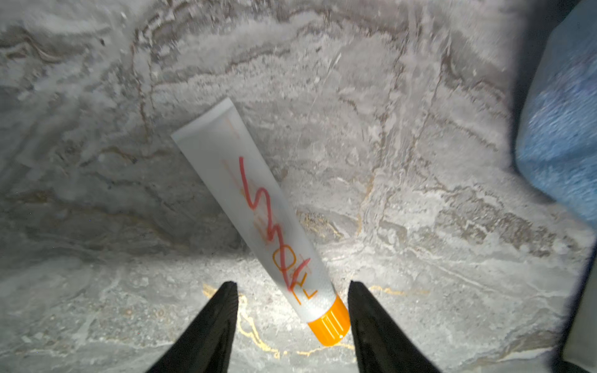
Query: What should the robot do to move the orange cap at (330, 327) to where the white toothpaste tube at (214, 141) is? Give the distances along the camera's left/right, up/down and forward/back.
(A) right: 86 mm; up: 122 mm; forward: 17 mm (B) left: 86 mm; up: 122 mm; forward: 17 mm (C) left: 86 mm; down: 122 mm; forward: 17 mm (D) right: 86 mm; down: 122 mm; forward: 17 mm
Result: B
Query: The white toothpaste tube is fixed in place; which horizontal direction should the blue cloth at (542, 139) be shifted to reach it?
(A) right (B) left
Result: B
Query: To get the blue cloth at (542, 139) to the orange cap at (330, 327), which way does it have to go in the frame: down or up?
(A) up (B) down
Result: B
